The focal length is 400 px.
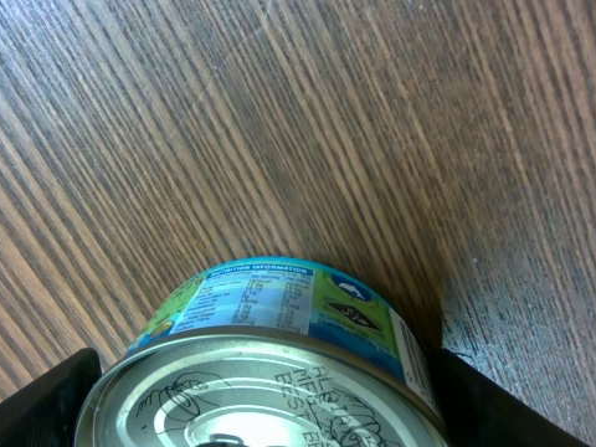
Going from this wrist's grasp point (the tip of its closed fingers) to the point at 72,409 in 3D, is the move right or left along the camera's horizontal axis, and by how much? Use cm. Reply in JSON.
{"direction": "left", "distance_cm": 3.6}

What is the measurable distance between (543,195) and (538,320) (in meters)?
0.029

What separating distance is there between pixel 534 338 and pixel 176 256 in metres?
0.085

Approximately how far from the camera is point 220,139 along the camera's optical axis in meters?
0.086

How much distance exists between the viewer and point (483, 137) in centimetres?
8.1

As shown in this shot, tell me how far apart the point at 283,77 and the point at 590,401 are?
10.2 centimetres

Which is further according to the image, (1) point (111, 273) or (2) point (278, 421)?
(1) point (111, 273)

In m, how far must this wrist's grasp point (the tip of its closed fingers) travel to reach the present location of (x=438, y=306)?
0.043

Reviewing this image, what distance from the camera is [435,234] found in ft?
0.292

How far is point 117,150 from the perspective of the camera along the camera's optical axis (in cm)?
8.9

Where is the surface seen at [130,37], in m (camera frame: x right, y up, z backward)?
(-0.035, 0.039, -0.081)

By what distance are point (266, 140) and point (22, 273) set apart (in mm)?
77

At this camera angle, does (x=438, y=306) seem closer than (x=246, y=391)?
No

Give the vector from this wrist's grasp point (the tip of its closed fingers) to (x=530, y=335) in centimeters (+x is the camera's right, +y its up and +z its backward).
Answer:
(6.0, 0.9, -0.1)

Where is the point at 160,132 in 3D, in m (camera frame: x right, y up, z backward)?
(-0.030, 0.020, -0.087)

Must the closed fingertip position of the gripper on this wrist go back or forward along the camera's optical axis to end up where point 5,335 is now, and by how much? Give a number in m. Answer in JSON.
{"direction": "forward", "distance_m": 0.018}

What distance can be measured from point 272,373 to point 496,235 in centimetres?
5.5

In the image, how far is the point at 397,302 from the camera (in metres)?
0.096

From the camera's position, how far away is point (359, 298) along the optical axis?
0.086 meters

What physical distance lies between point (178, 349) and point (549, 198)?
7.8cm

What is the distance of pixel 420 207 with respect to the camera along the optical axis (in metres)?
0.087

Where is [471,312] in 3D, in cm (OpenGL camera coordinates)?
(3.9, -2.0, -9.5)

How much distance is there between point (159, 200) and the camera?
0.092 m

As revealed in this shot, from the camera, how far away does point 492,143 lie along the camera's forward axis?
0.082m
